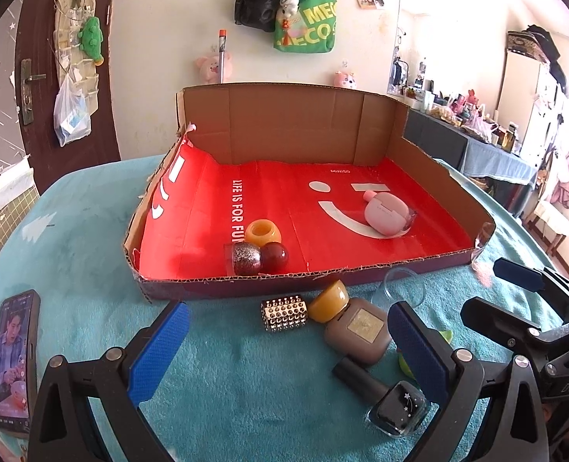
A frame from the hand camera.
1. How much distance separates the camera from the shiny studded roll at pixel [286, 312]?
Around 16.4 centimetres.
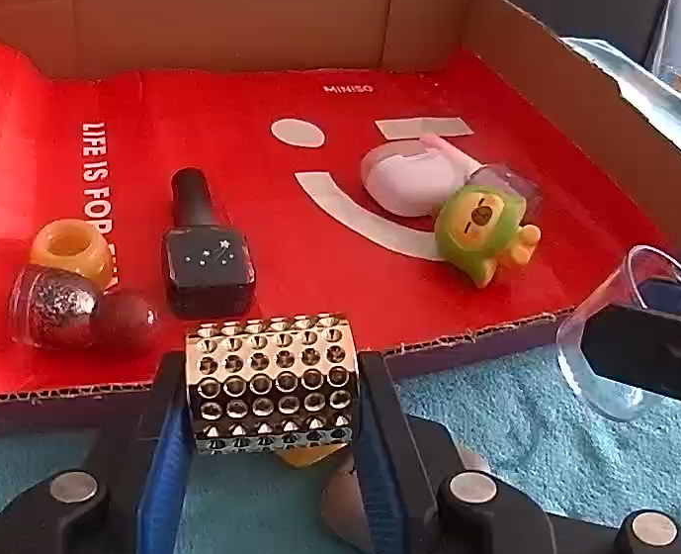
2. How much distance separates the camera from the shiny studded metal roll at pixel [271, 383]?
Around 10.1 centimetres.
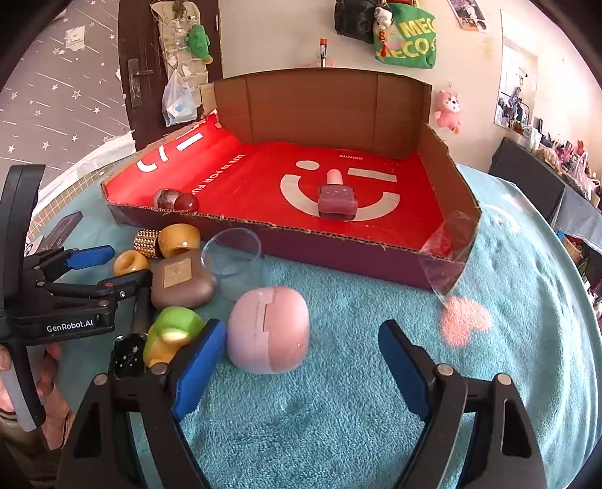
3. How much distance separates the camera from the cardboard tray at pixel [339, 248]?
Around 13.9 centimetres.
